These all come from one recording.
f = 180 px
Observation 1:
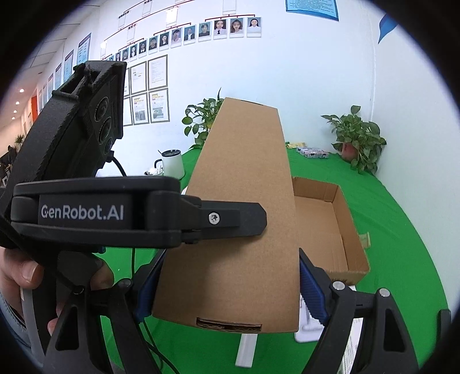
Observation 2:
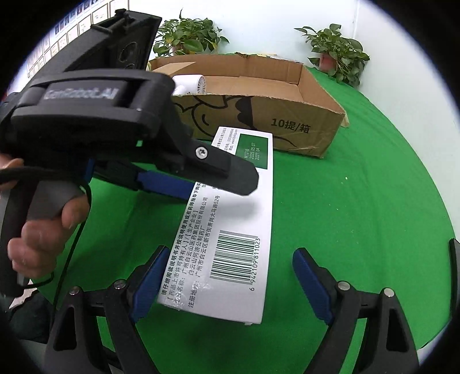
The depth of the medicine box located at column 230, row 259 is 4.1 inches.
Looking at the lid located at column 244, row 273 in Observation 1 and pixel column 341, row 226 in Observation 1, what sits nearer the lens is the lid located at column 244, row 273 in Observation 1.
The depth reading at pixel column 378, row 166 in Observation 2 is 9.1 inches.
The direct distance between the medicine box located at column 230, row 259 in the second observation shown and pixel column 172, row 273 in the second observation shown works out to 1.5 inches.
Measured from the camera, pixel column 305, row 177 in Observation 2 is 7.8 inches away.
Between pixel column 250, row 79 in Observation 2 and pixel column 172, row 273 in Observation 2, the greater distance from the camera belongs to pixel column 250, row 79 in Observation 2.
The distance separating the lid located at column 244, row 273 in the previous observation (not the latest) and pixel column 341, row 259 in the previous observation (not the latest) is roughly 14.4 inches.
